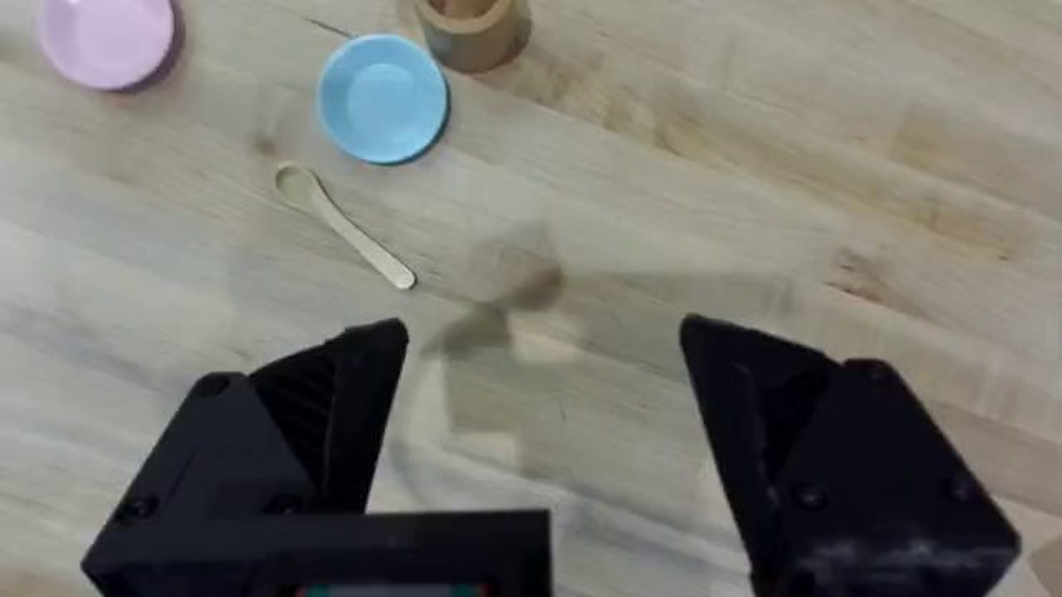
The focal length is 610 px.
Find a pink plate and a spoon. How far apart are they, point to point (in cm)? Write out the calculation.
Pink plate: pixel (108, 38), depth ~ 37.1 cm
Spoon: pixel (345, 224), depth ~ 38.0 cm
Difference in the image plane ~ 18.2 cm
Depth difference = 38.0 - 37.1 = 0.9 cm
Distance = sqrt(difference in the image plane**2 + depth difference**2) = sqrt(18.2**2 + 0.9**2) = 18.2 cm
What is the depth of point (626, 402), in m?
0.389
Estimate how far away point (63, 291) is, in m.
0.376
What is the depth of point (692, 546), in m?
0.390
